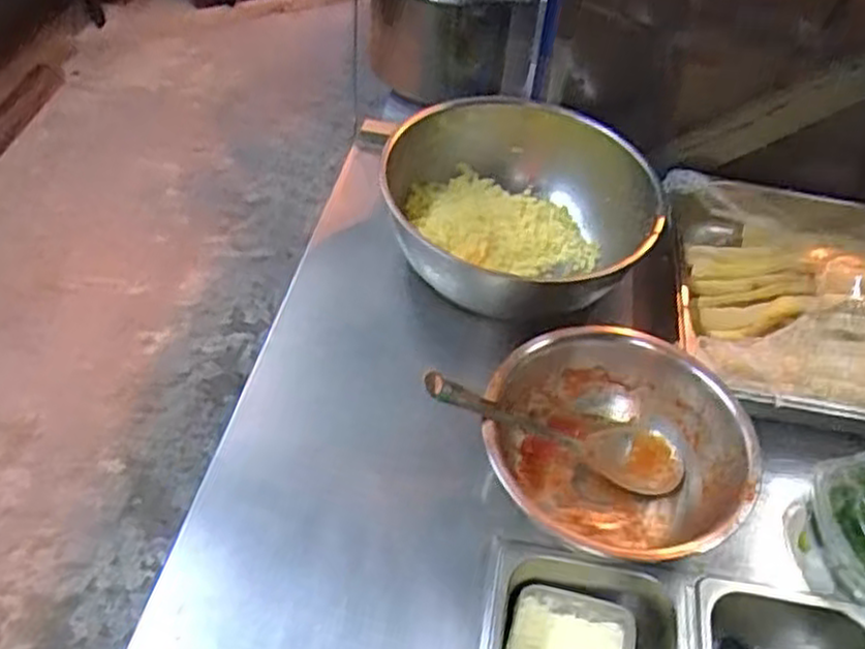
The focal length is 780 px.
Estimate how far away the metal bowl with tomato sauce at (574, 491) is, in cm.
70.9
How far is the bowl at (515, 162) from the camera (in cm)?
90.4
